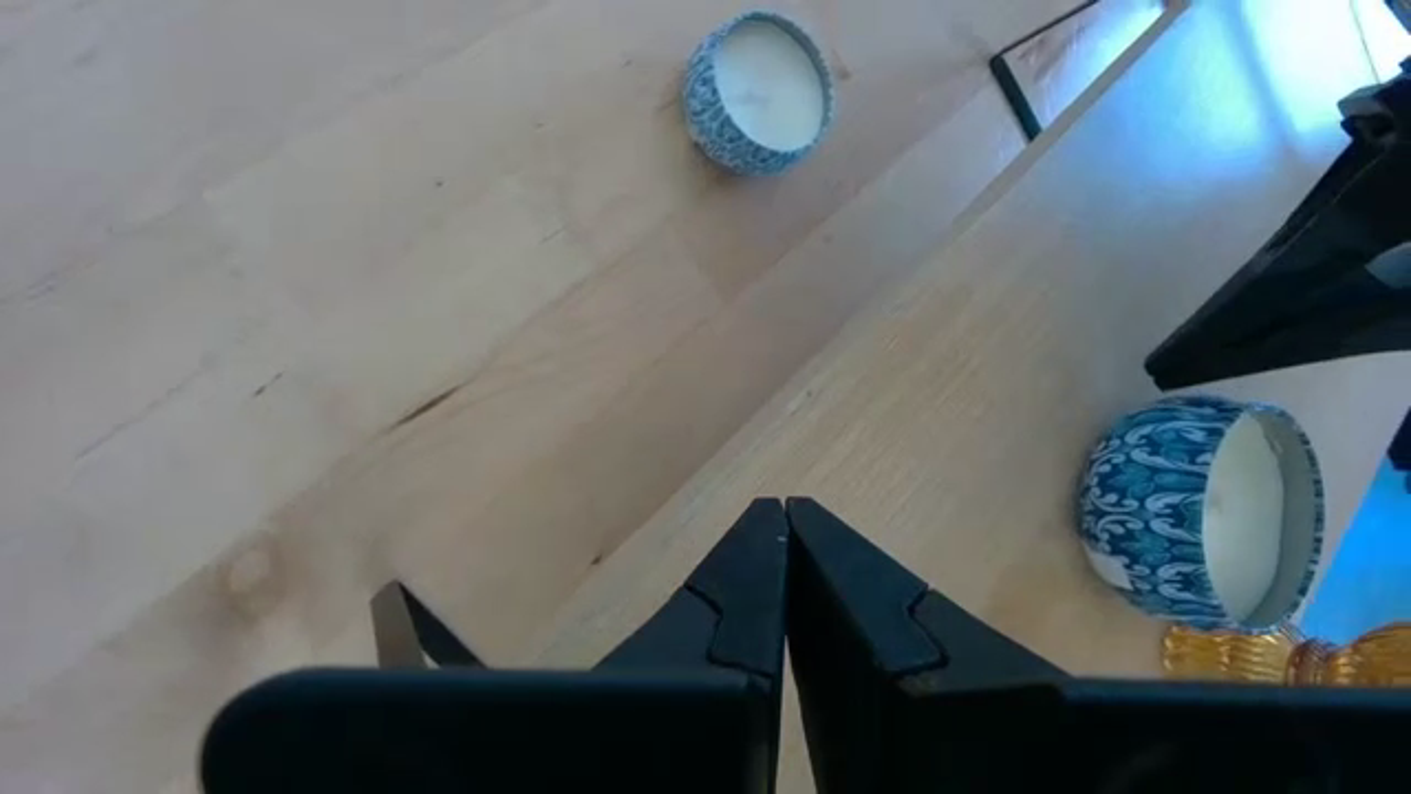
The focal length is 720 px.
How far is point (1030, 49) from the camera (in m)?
0.412
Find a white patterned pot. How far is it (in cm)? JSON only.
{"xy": [757, 151], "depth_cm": 29.0}
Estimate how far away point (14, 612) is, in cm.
21.0
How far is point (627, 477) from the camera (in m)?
0.296
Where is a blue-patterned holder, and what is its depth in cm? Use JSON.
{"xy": [1149, 464], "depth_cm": 18.0}
